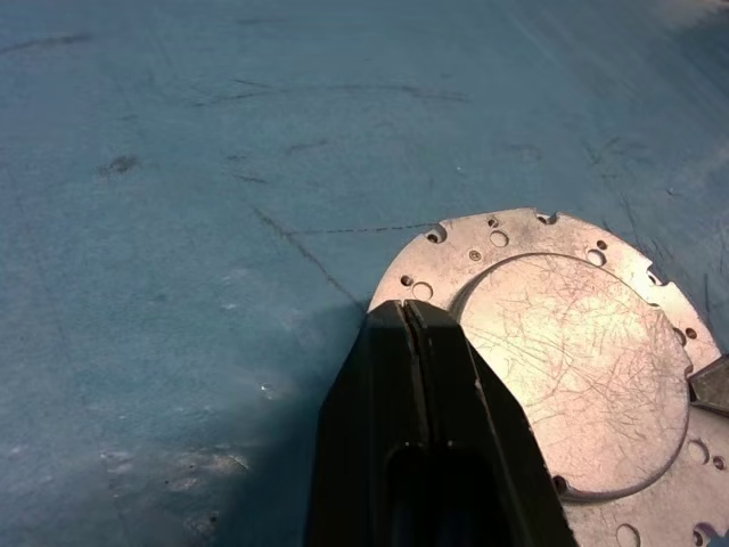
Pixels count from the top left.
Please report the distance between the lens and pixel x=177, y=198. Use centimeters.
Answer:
15.1 centimeters
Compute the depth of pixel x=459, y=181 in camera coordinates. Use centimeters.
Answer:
21.0 centimeters
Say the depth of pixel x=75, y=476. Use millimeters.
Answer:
104 millimeters
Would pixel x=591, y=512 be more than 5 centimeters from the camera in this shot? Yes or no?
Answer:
yes
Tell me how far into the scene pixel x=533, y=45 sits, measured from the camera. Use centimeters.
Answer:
33.2 centimeters
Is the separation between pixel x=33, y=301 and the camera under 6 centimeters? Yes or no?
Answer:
no
